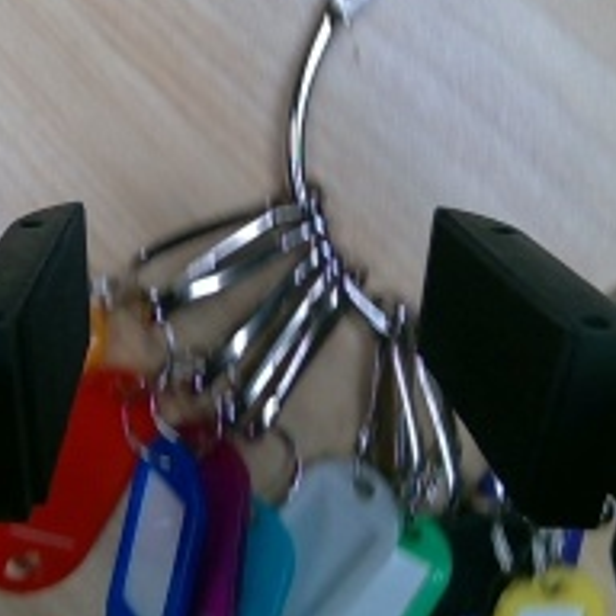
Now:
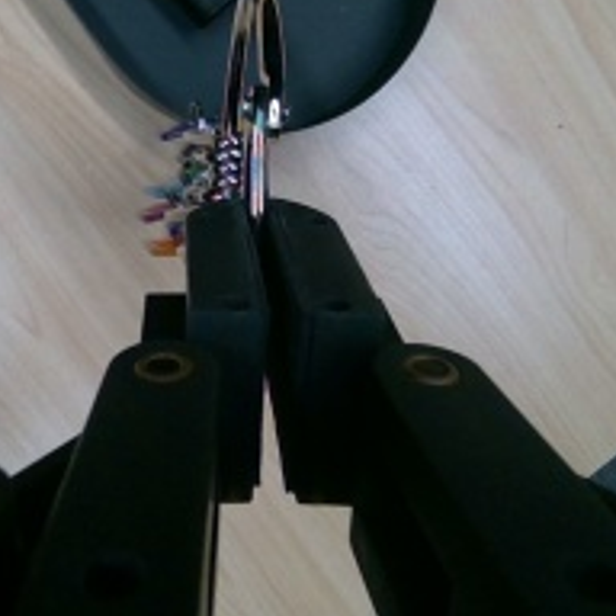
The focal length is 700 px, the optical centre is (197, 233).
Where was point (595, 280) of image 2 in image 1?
out of view
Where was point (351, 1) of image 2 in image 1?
out of view
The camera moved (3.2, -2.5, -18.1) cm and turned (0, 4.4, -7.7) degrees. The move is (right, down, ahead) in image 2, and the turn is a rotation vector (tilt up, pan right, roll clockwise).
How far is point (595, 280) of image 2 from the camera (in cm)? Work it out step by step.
Same point in image 1: out of view, so can't triangulate
Depth by eye ~ 34.3 cm
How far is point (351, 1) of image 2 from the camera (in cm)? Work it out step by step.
Same point in image 1: out of view, so can't triangulate
Depth by eye ~ 31.1 cm
